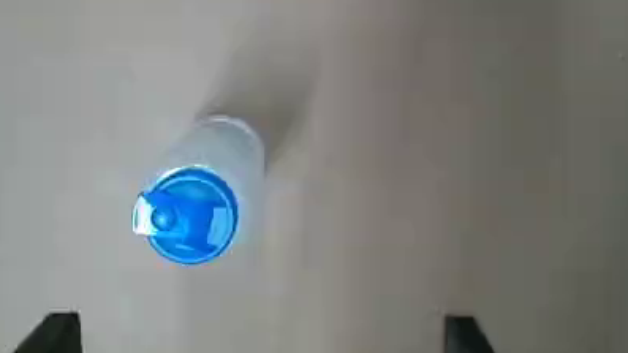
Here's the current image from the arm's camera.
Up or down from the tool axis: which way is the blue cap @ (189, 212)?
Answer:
down
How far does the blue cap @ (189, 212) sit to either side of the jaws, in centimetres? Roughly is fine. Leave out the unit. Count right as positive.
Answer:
-7
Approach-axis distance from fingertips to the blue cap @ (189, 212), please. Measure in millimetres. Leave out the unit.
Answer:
250
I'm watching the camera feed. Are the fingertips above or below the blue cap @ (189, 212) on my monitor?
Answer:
below
